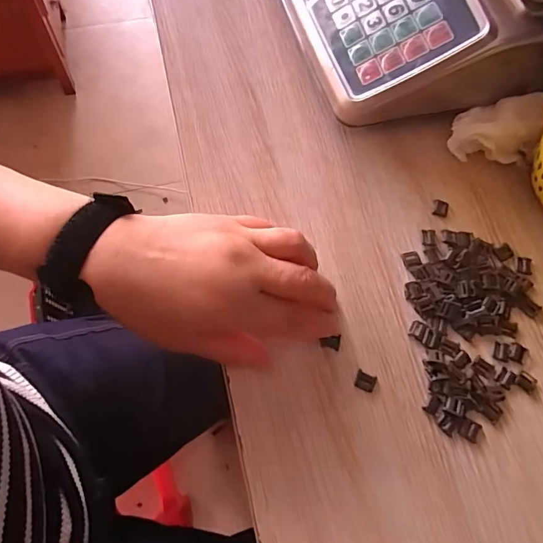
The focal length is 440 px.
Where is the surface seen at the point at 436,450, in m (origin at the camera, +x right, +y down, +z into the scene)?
(0.102, 0.111, 0.299)

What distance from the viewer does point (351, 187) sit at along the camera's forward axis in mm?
349

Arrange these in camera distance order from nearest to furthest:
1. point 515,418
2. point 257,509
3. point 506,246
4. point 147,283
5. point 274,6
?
point 147,283, point 257,509, point 515,418, point 506,246, point 274,6

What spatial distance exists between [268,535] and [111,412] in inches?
8.55

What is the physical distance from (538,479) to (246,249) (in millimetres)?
229

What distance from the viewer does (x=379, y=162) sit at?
14.00 inches

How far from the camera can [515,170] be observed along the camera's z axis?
36.4cm

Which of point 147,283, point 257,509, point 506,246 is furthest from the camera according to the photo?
point 506,246

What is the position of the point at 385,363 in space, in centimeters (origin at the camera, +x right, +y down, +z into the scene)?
(7.5, 6.1, 31.2)

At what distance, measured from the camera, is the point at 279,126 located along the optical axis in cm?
36.2

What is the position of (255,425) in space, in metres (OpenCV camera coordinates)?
(-0.011, 0.098, 0.292)

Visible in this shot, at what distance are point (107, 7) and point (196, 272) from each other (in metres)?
1.56

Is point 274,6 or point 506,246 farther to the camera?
point 274,6

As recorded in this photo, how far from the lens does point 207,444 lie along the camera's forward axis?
3.227 feet

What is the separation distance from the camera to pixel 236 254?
0.834ft

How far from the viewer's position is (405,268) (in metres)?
0.33

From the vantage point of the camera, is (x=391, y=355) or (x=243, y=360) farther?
(x=391, y=355)

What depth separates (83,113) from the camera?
4.266 feet

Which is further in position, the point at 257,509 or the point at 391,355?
the point at 391,355

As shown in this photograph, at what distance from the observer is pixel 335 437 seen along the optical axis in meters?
0.30

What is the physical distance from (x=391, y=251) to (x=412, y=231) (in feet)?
0.08

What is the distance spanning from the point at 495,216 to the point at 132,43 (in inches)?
54.70

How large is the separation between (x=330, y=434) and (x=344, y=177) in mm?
187
